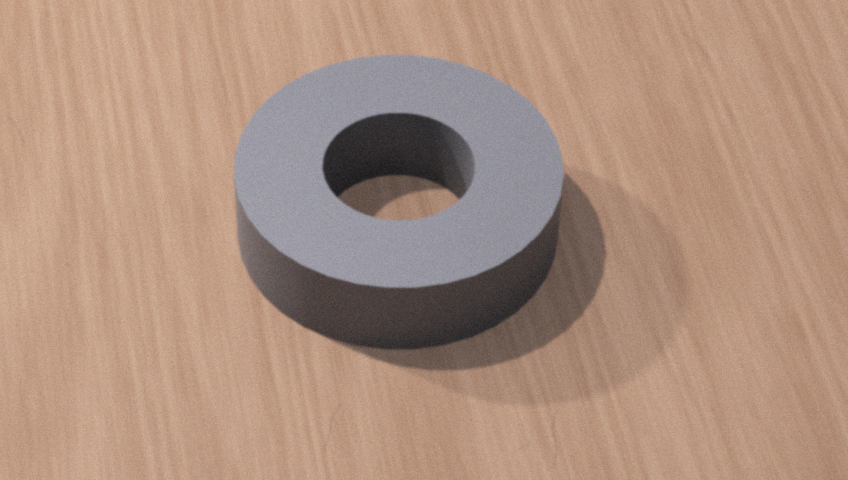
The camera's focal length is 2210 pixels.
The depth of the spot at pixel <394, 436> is 43.8 cm.
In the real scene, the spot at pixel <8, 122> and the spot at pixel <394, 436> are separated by 12.4 cm, point to point.
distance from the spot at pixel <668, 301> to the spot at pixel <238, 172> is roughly 9.4 cm
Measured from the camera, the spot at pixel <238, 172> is 46.1 cm away.
